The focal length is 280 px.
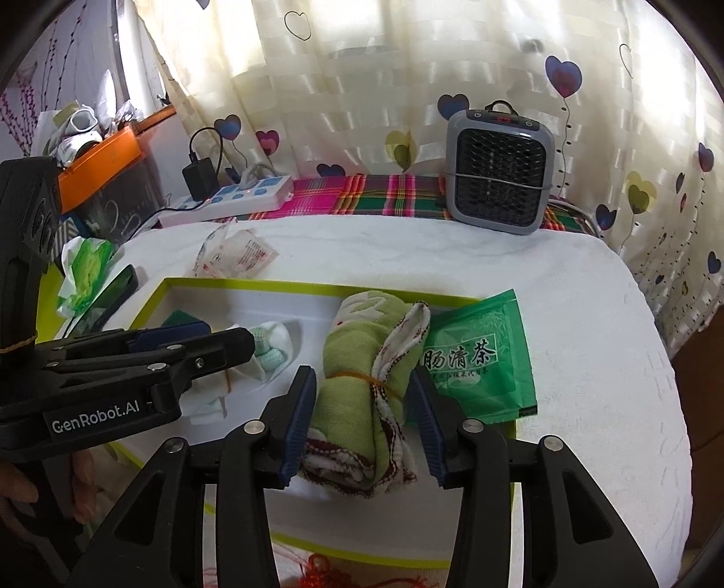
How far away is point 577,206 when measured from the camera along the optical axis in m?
0.332

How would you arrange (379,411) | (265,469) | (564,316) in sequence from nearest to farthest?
1. (265,469)
2. (379,411)
3. (564,316)

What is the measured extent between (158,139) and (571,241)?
745mm

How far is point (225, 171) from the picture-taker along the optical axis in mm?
421

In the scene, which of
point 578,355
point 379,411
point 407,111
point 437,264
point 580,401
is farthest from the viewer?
point 407,111

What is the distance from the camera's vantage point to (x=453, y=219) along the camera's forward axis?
31.0 centimetres

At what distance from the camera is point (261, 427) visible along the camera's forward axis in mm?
76

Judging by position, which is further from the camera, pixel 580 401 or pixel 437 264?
pixel 437 264

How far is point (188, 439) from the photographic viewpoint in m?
0.145

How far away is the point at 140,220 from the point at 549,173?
28.20 inches

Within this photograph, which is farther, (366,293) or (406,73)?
(406,73)

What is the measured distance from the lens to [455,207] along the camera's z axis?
28.1 cm

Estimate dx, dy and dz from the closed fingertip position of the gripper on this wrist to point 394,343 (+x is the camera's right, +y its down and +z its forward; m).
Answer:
(0.016, -0.016, 0.009)

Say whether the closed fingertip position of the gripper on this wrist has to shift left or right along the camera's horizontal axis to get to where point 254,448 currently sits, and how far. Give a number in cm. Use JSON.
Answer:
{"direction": "left", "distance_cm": 3.2}

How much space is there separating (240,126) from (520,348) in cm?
46.4

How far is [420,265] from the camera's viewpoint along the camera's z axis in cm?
24.3

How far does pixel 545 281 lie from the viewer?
8.38 inches

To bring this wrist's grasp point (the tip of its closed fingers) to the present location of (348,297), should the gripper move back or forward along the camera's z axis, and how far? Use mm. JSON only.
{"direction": "forward", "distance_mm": 44}

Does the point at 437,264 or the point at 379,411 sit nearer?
the point at 379,411

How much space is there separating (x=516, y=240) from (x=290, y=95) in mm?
359

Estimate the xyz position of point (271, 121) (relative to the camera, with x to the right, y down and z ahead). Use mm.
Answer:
(-144, -296, 366)

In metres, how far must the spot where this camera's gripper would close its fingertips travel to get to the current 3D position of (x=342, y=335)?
0.028

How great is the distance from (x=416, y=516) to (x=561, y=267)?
0.252 m

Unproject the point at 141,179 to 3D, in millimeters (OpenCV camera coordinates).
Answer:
(-483, -273, 425)

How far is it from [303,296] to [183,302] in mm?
135

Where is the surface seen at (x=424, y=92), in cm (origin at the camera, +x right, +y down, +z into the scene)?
(8.5, -28.0, 28.4)

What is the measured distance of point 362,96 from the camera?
12.35 inches
